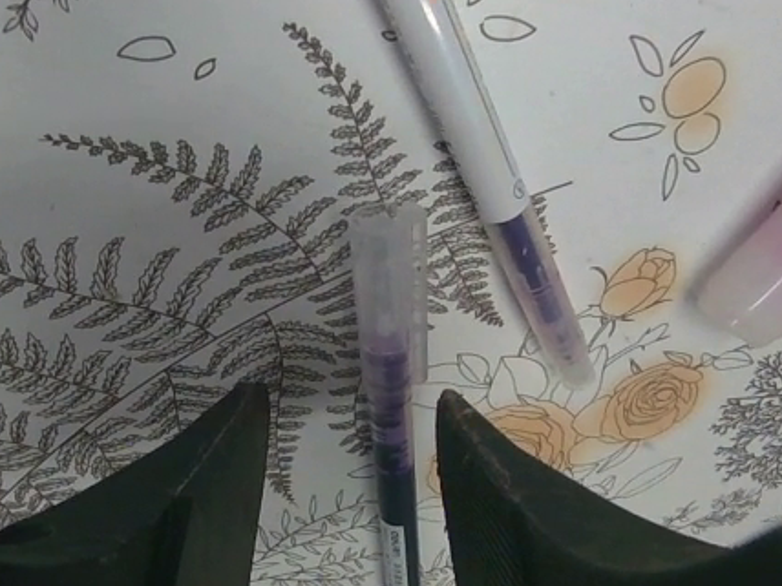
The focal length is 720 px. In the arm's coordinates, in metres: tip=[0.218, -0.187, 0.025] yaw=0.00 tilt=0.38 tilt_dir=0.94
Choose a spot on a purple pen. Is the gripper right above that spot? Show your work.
Purple pen: pixel (390, 422)
Going straight down, the gripper lands at: (336, 376)
Offset right in the picture ≈ 0.011 m
Offset up in the picture ≈ -0.009 m
Picture right, in the arm's axes = (cos(yaw), sin(yaw)) = (cos(0.00), sin(0.00)) = (1.000, 0.000)
Picture up, in the arm's axes = (-sin(yaw), cos(yaw)) = (0.000, 1.000)
Move = offset right * picture right + offset up * picture up = 0.011 * (1.000, 0.000) + (-0.009) * (0.000, 1.000) = (0.011, -0.009) m
New position = tip + move = (0.218, -0.187) + (0.011, -0.009) = (0.229, -0.196) m
Length of the move = sqrt(0.011^2 + (-0.009)^2) = 0.014 m
Lined up (within 0.02 m)? 0.014 < 0.02, so yes
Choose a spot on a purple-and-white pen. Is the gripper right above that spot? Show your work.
Purple-and-white pen: pixel (463, 81)
Going straight down, the gripper lands at: (336, 376)
Offset right in the picture ≈ 0.021 m
Offset up in the picture ≈ 0.064 m
Picture right, in the arm's axes = (cos(yaw), sin(yaw)) = (cos(0.00), sin(0.00)) = (1.000, 0.000)
Picture up, in the arm's axes = (-sin(yaw), cos(yaw)) = (0.000, 1.000)
Move = offset right * picture right + offset up * picture up = 0.021 * (1.000, 0.000) + 0.064 * (0.000, 1.000) = (0.021, 0.064) m
New position = tip + move = (0.218, -0.187) + (0.021, 0.064) = (0.239, -0.123) m
Length of the move = sqrt(0.021^2 + 0.064^2) = 0.067 m
Lined up (within 0.02 m)? 0.067 >= 0.02, so no
